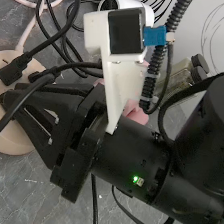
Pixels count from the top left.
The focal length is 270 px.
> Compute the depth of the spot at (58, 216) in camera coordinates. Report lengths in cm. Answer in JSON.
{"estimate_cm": 31.1}
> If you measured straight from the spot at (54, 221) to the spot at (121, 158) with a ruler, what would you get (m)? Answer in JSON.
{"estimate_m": 0.130}
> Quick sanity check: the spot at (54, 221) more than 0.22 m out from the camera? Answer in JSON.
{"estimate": true}
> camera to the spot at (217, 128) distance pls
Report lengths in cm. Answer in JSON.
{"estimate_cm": 17.3}
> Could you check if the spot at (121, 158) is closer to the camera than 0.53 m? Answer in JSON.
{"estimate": true}
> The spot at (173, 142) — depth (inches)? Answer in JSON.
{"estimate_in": 9.2}
